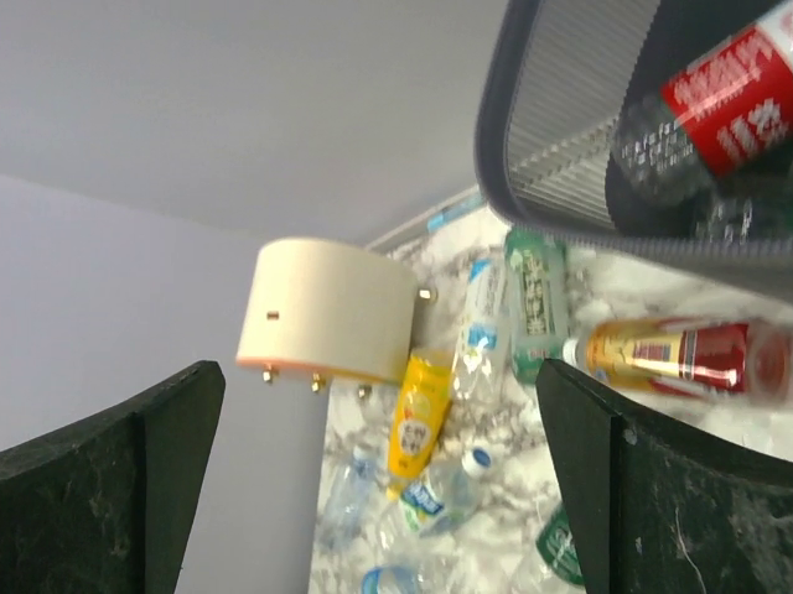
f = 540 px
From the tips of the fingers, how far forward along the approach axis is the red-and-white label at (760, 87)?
Approx. 16.9 cm
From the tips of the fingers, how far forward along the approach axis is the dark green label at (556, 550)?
Approx. 5.0 cm
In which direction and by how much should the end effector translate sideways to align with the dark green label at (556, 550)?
14.5 cm right
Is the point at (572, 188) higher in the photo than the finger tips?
Yes
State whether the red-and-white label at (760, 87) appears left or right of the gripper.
Right
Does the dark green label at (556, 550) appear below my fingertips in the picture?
Yes
